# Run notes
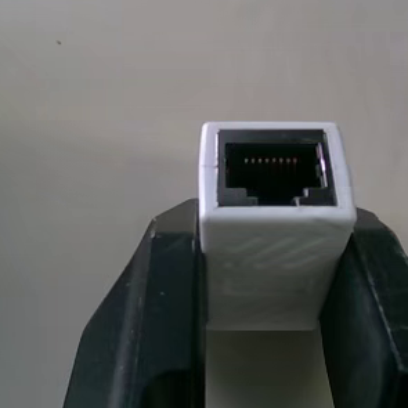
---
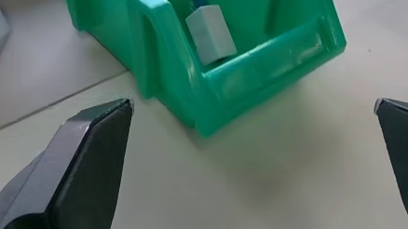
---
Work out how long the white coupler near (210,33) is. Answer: 3.8 centimetres
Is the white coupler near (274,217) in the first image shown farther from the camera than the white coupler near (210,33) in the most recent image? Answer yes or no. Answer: No
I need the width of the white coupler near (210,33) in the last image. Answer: 2.4 centimetres
